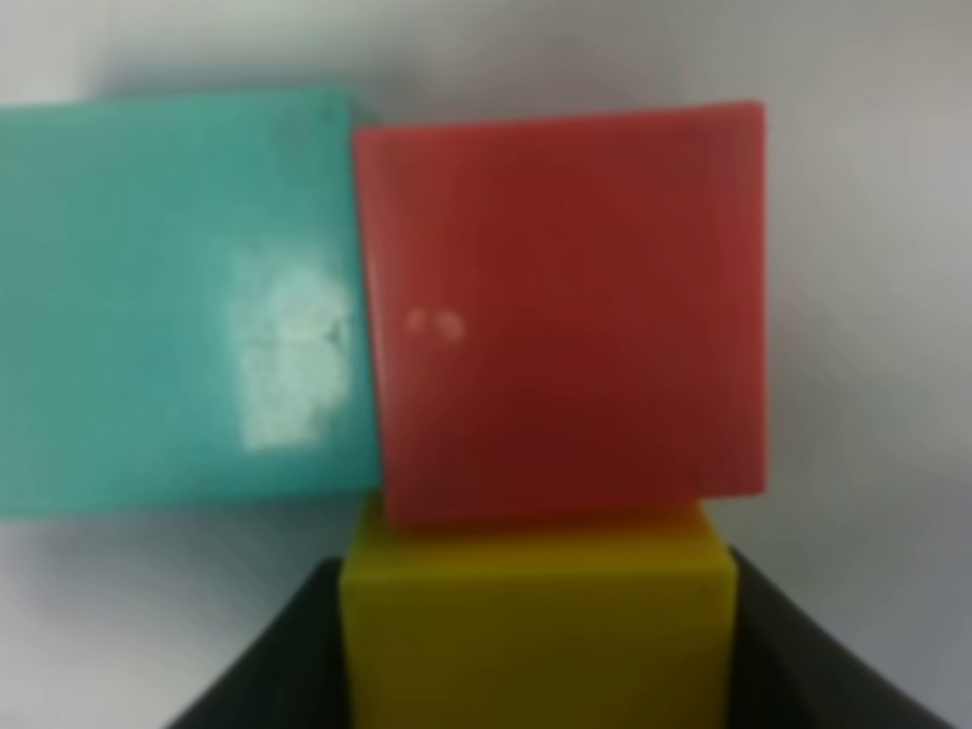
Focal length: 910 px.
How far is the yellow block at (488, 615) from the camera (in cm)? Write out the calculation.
Real size ≈ 4.2 cm
Edges: (342, 615), (735, 615)
Size in the image = 735 − 342 = 393 px
Distance from the camera = focal length × real size ÷ size in the image = 910 × 4.2 ÷ 393 = 9.7 cm
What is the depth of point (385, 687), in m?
0.098
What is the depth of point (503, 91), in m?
0.123
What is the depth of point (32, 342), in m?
0.096
